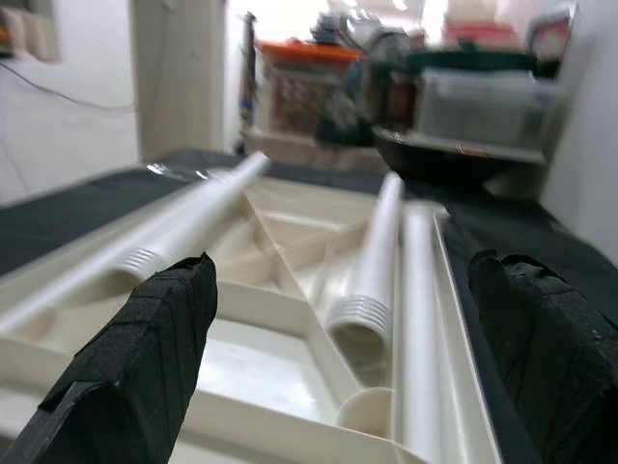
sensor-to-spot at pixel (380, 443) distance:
17.7 cm
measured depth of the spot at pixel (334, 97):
109.1 cm
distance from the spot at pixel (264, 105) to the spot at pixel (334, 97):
22.0 cm
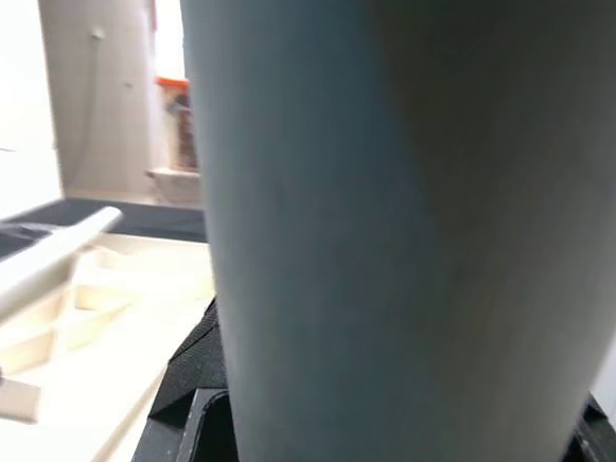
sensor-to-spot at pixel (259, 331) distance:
5.5 cm
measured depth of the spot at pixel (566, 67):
3.7 cm
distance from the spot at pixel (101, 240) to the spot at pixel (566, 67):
64.8 cm
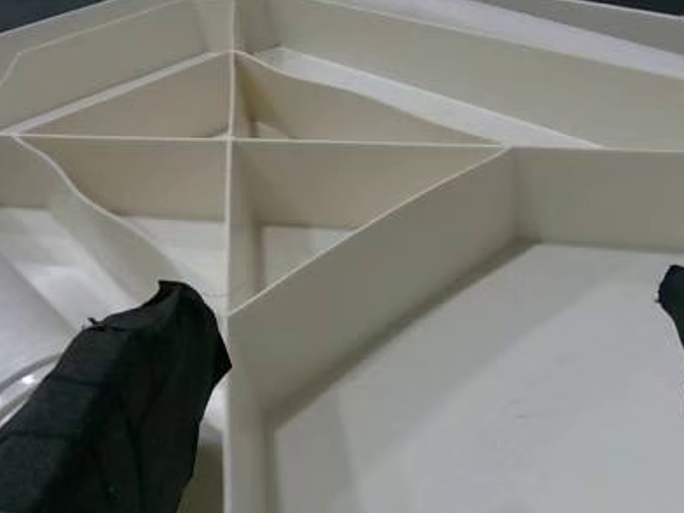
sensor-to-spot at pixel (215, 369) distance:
10.4 cm
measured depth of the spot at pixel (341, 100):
28.5 cm
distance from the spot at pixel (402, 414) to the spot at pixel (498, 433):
2.5 cm
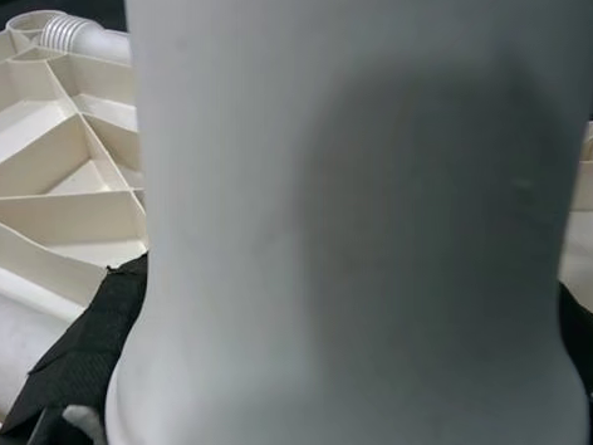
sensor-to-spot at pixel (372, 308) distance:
5.8 cm
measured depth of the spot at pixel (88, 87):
34.9 cm
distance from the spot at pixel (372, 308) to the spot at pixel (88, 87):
34.6 cm
